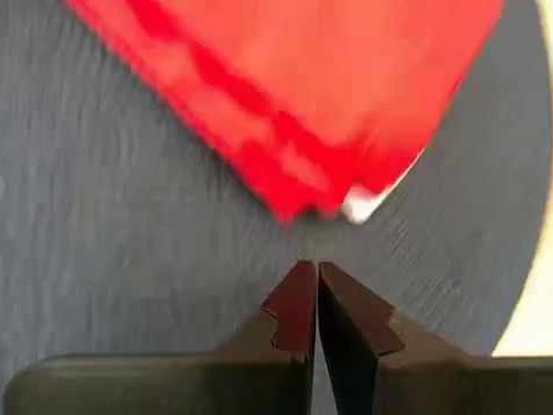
[request] Which is the far one, the surface at (338, 325) or the surface at (188, 346)?
[reply] The surface at (188, 346)
[request] Estimate the true distance between the surface at (97, 244) and the surface at (338, 325).
[reply] 6.8 centimetres
[request] Please give distance of the surface at (324, 135) from the surface at (545, 74).
[reply] 14.4 centimetres
[request] how far away is the surface at (545, 74) from the camera in this shot
[reply] 18.7 centimetres
[request] camera distance: the surface at (466, 322) less than the surface at (324, 135)? Write 1 for yes and 0 for no.
[reply] 0
[request] I need to know if the surface at (97, 244) is closer than 20 centimetres to the camera. Write 1 for yes and 0 for no.
[reply] 1
[request] How far from the surface at (188, 346) is the surface at (235, 165)?
[reply] 5.5 centimetres
